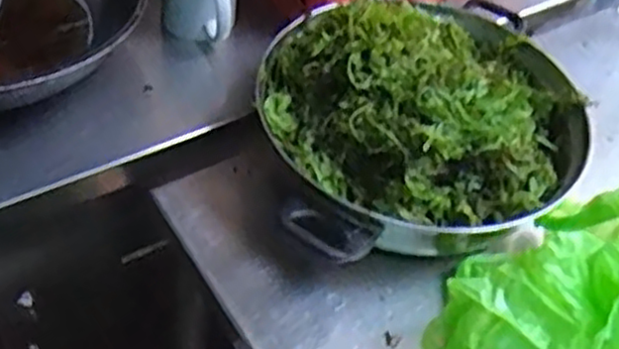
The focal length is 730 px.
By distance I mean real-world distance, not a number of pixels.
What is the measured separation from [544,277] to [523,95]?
0.186 m

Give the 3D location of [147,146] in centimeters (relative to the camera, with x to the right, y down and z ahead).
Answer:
(-14.6, -2.5, 64.0)

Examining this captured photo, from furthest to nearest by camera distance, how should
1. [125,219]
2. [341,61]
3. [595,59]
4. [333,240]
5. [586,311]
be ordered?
[595,59] > [125,219] > [341,61] > [333,240] > [586,311]

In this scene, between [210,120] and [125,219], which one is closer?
[210,120]

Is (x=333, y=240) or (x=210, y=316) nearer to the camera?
(x=333, y=240)

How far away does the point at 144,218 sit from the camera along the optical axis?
2.536 feet

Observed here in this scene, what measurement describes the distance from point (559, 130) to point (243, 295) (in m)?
0.305

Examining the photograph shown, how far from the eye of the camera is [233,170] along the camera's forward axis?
0.654 metres

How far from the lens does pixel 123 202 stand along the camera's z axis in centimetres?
75.6

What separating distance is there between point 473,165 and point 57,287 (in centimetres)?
48.3

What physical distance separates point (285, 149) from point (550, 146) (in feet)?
0.758

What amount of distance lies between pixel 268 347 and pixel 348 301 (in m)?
0.076

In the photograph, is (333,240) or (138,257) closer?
(333,240)

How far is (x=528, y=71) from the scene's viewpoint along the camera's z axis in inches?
27.21

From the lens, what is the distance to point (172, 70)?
72.5 centimetres

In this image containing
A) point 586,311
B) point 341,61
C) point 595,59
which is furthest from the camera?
point 595,59

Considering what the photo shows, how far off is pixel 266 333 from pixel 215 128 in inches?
8.14

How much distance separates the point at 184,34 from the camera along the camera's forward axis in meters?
0.735

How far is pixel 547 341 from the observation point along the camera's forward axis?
18.94 inches

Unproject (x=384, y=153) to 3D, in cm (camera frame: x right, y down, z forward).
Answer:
(5.6, -1.6, 57.5)

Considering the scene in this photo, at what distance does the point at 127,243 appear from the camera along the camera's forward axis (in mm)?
787

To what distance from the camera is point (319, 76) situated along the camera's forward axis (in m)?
0.600

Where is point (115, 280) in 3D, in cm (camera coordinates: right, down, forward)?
(-22.0, 12.0, 80.4)
